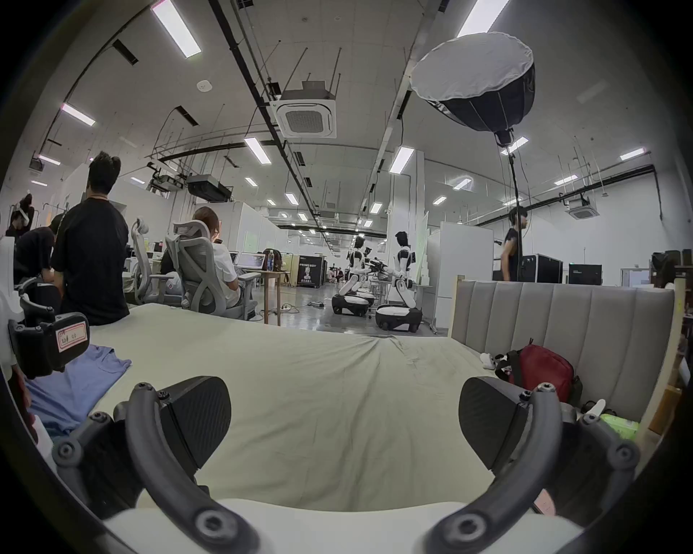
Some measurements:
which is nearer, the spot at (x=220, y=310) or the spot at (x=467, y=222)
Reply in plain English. Weighing the spot at (x=220, y=310) against the spot at (x=467, y=222) for camera distance, the nearer is the spot at (x=220, y=310).
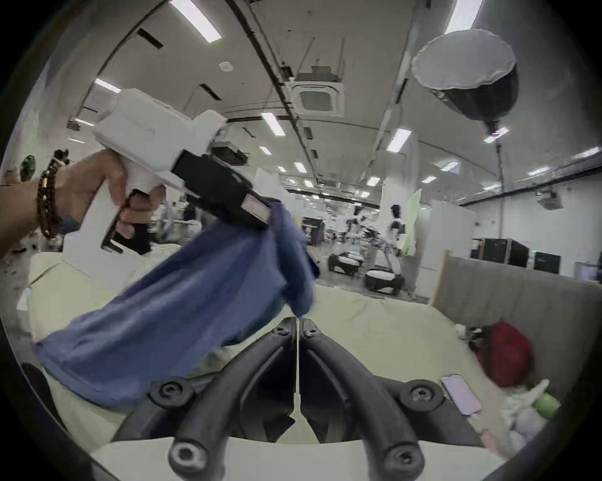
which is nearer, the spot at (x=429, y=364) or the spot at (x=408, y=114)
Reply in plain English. Weighing the spot at (x=429, y=364) against the spot at (x=408, y=114) for camera distance, the nearer is the spot at (x=429, y=364).
